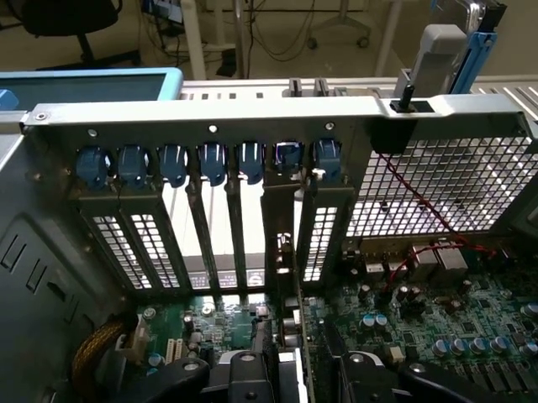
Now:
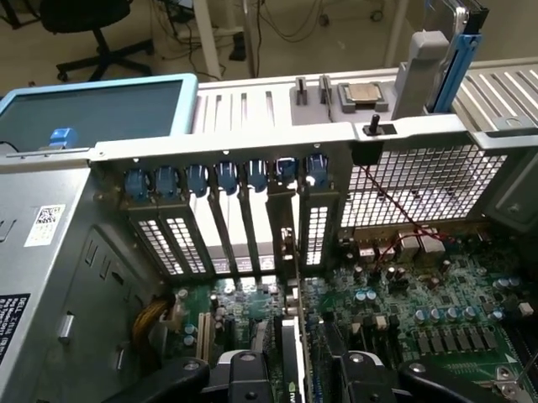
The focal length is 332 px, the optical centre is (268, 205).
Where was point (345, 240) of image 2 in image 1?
[350, 253]
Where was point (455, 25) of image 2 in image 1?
[468, 22]
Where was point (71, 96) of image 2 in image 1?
[38, 84]
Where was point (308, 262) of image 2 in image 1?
[306, 278]
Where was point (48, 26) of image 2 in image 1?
[29, 28]
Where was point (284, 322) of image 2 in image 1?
[282, 356]
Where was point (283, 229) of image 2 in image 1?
[280, 235]
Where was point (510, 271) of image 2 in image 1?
[537, 295]
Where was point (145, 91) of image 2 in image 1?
[122, 83]
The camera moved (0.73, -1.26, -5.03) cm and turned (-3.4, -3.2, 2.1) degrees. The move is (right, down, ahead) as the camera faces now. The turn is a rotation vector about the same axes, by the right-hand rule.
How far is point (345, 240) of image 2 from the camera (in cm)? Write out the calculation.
Same point in image 1: (350, 253)
Lens distortion: small
With the camera's turn undone = (350, 253) rotated by (3.4, 3.2, -2.1) degrees = (371, 230)
Disparity in x = 371 - 345 = 26 px
Pixels from centre = 371 - 268 = 103 px
Depth = (focal length × move right - pixels from centre × move ahead) / disparity = (332 × 0.73 - 103 × (-5.03)) / 26 = (242.36 - (-518.09)) / 26 = 760.45 / 26 = 29.2 cm
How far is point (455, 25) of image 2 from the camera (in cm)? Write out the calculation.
Same point in image 1: (468, 22)
Lens distortion: small
With the camera's turn undone = (468, 22) rotated by (3.4, 3.2, -2.1) degrees = (494, -20)
Disparity in y = -20 - 25 = -45 px
Pixels from centre = -20 - 205 = -225 px
Depth = (focal length × move down - pixels from centre × move ahead) / disparity = (332 × (-1.26) - (-225) × (-5.03)) / (-45) = (-418.32 - 1131.75) / (-45) = -1550.07 / (-45) = 34.4 cm
